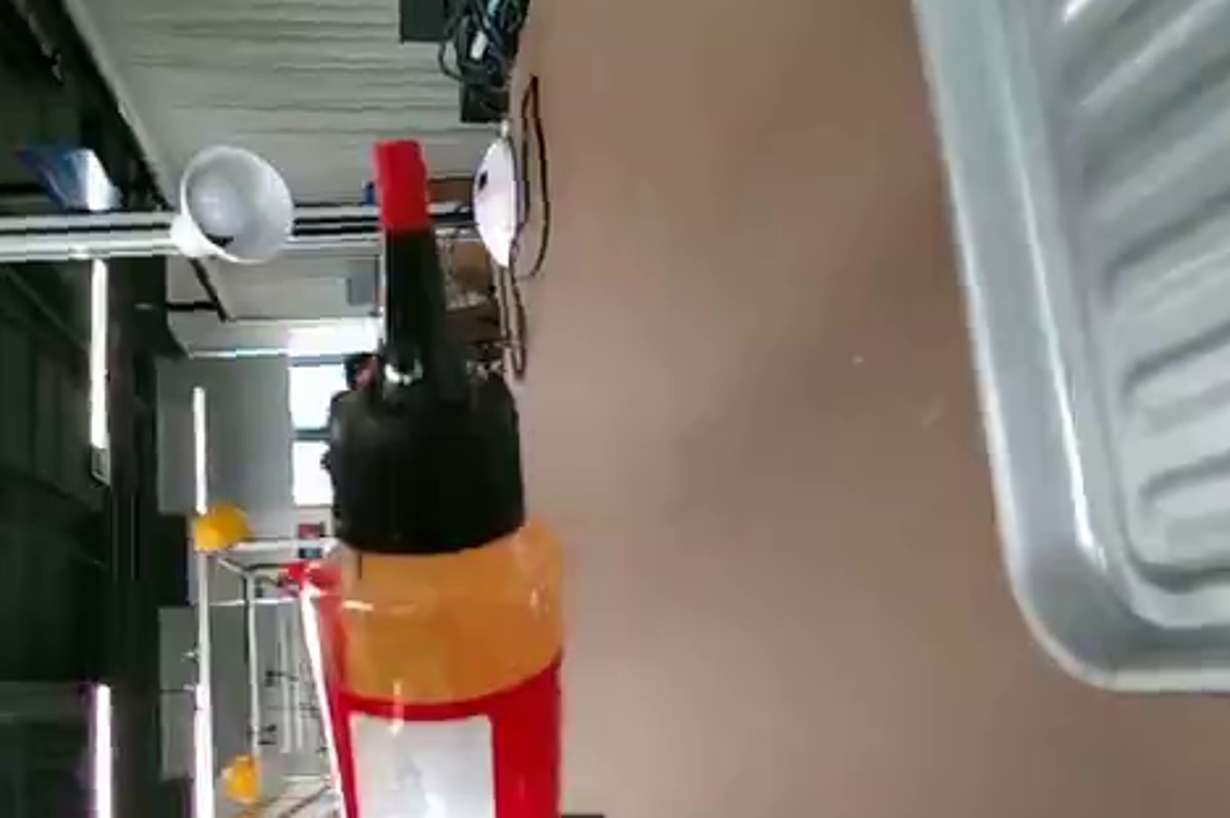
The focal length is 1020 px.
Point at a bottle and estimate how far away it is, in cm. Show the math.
Pixel: (434, 599)
Endpoints: (313, 633), (560, 632)
Apparent span = √((560 - 313)² + (633 - 632)²) = 247 px
True span ≈ 2.7 cm
Depth = focal length × true span / apparent span = 1020 × 2.7 / 247 = 11.1 cm
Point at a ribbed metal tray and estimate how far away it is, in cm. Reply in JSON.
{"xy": [1144, 35], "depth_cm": 17.0}
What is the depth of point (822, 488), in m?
0.323
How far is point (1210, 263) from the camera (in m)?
0.159
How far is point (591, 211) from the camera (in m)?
0.670
